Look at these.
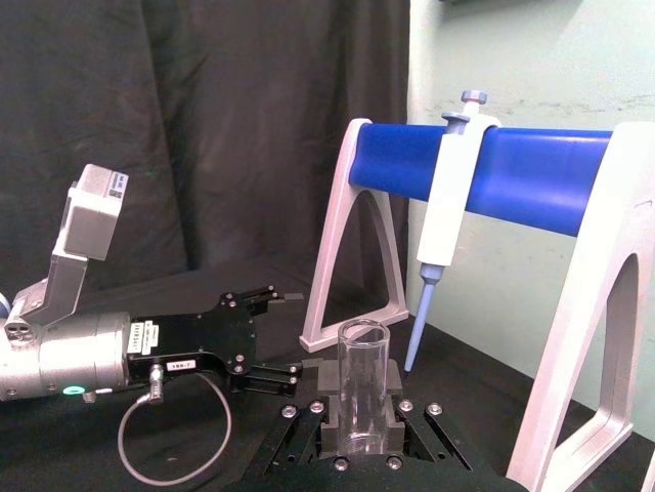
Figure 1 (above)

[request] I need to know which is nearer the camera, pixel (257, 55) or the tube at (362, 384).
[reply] The tube at (362, 384).
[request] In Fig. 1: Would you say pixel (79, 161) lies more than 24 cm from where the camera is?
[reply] Yes.
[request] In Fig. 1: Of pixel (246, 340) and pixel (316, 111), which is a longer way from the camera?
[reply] Pixel (316, 111) sits farther back.
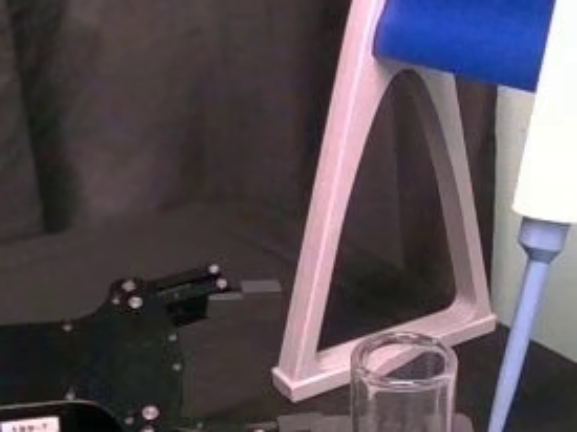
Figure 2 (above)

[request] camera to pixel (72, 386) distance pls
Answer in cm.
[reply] The camera is 32.4 cm from pixel (72, 386).
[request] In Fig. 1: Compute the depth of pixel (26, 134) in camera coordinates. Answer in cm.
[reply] The depth is 55.7 cm.
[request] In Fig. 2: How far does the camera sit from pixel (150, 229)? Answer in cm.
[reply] That's 76.7 cm.
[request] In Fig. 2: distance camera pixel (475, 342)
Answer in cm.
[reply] Maybe 57.7 cm.
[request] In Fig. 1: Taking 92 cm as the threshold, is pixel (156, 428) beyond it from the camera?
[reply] No.
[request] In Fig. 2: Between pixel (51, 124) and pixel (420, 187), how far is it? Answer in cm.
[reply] I get 41.0 cm.
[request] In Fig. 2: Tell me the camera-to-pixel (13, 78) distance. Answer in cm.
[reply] Estimated at 70.2 cm.
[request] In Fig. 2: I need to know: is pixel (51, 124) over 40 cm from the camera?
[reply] Yes.
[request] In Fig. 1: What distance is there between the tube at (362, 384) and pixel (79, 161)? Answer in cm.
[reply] approx 62.7 cm
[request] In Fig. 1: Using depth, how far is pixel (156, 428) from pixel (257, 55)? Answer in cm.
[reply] Roughly 59.7 cm.
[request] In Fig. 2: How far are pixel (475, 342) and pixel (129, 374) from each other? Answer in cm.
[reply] Just about 31.2 cm.
